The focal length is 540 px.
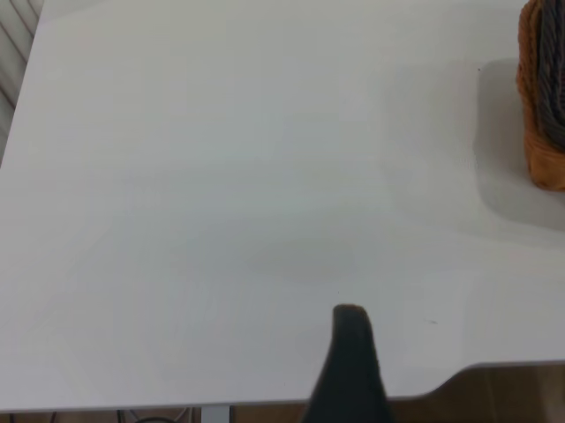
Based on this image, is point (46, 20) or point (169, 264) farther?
point (46, 20)

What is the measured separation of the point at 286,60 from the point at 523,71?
10.02 inches

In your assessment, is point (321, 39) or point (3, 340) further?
point (321, 39)

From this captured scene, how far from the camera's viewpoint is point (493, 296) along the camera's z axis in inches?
19.33

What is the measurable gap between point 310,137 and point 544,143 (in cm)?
22.7

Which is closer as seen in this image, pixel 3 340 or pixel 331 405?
pixel 331 405

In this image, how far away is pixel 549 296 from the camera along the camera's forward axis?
49.0cm

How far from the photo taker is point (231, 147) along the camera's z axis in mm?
571

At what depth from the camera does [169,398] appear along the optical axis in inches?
18.05

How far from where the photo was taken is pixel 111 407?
18.10 inches

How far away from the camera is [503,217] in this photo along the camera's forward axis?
526 millimetres

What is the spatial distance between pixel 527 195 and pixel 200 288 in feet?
1.083

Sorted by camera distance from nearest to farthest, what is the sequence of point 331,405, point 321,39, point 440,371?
1. point 331,405
2. point 440,371
3. point 321,39

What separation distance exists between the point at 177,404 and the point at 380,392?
0.406 m

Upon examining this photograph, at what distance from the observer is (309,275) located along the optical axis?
505 millimetres

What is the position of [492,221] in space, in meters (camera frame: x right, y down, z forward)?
(0.196, 0.004, 0.525)

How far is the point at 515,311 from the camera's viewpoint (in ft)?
1.588

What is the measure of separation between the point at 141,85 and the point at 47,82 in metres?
0.107

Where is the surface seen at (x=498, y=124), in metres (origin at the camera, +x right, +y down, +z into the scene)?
(0.221, -0.099, 0.575)

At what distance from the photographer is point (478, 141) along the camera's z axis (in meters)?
0.566

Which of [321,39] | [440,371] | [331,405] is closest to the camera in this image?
[331,405]

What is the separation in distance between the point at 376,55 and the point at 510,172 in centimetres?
20.0

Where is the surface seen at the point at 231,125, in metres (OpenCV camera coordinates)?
(-0.061, -0.100, 0.584)
